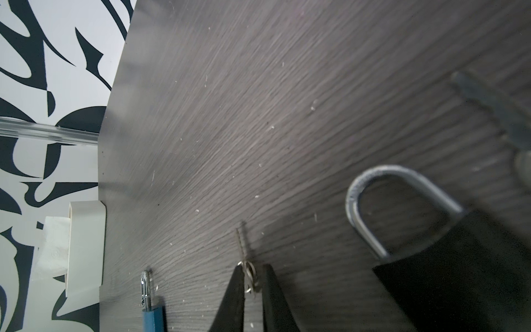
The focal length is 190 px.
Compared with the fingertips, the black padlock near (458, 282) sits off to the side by 2.0 inches right.
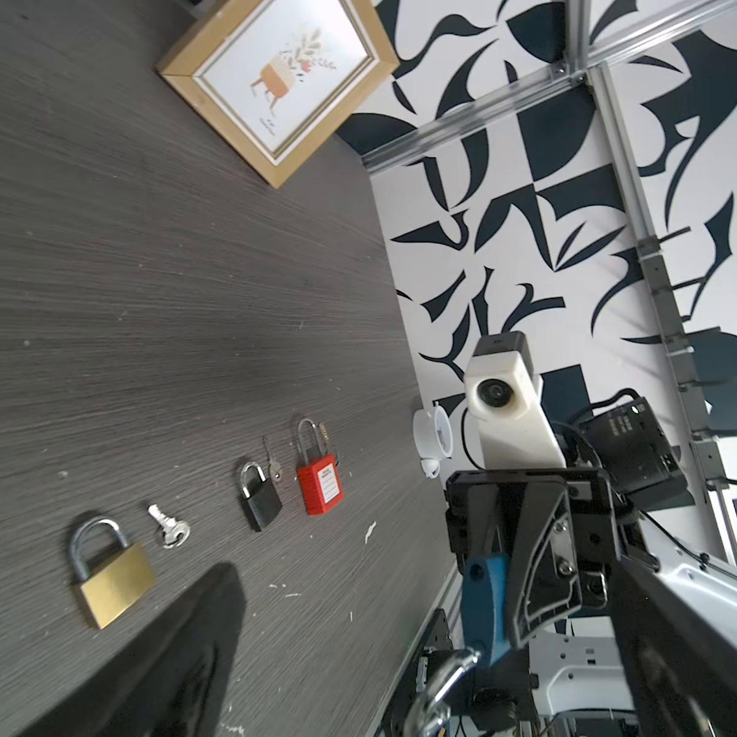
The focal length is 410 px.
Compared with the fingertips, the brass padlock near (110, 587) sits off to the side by 6.8 inches left.
